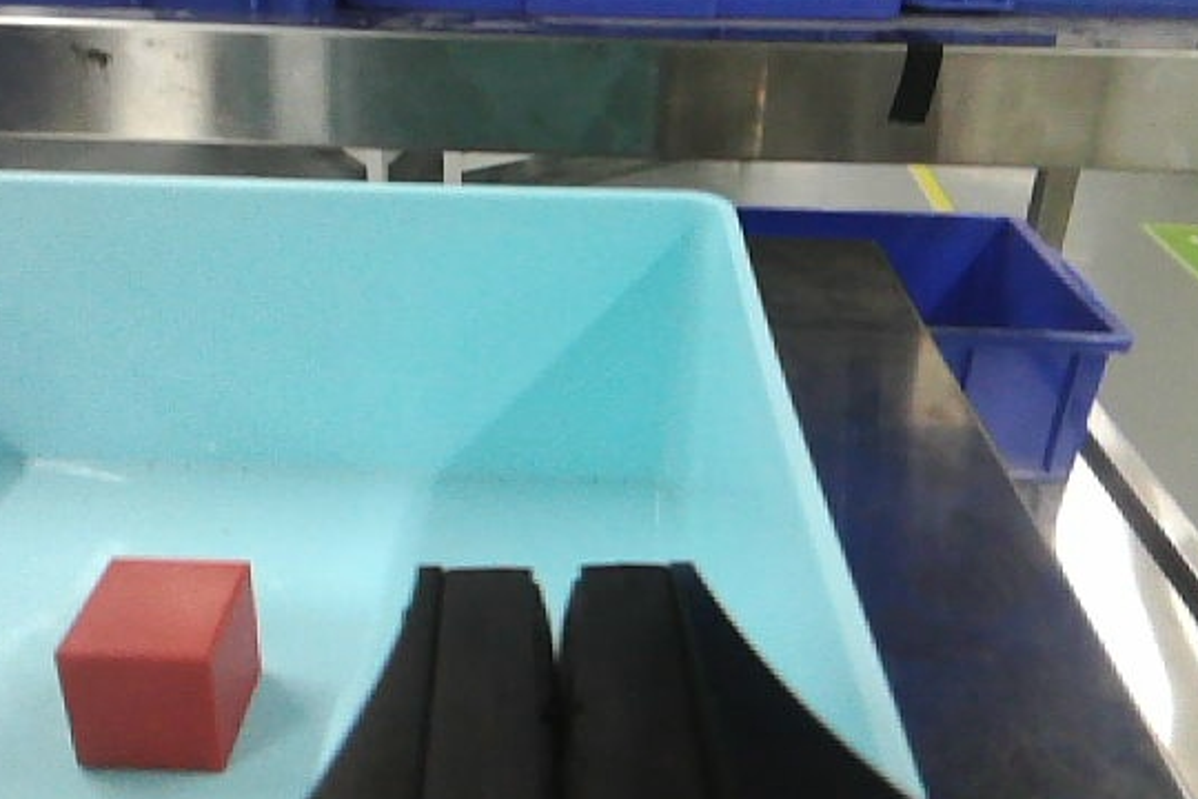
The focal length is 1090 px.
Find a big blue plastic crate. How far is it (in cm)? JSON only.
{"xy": [1028, 338], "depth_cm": 106.1}
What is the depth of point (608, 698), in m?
0.09
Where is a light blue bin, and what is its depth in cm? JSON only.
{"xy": [342, 387], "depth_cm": 36.1}
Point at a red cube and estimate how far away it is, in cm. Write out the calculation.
Location: (160, 660)
Opposite edges: (157, 560), (157, 766)
Apparent size = 766 - 560 = 206 px
Actual size ≈ 4.7 cm
Depth = focal length * actual size / apparent size = 1090 * 4.7 / 206 = 24.9 cm
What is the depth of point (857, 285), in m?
0.54
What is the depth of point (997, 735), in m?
0.28
